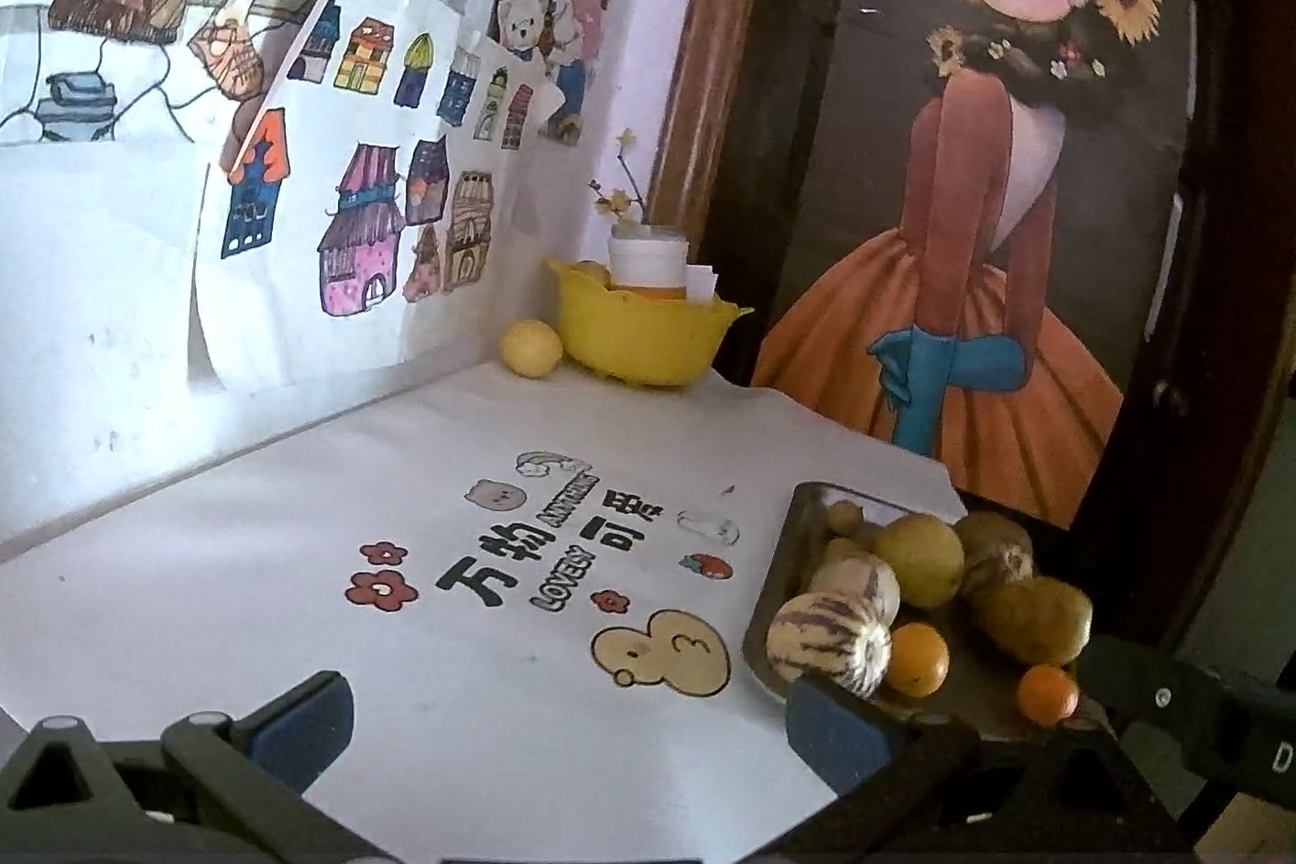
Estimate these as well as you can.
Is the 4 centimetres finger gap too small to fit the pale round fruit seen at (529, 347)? yes
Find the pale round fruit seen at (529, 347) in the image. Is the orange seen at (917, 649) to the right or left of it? right
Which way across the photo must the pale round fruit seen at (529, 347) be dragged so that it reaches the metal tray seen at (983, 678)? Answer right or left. right
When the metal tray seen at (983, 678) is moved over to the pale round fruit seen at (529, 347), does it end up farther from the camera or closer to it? farther
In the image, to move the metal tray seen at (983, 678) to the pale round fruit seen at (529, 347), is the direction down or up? up
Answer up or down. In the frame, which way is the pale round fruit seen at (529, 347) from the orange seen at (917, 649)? up
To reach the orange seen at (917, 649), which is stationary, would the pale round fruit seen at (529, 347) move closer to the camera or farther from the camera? closer
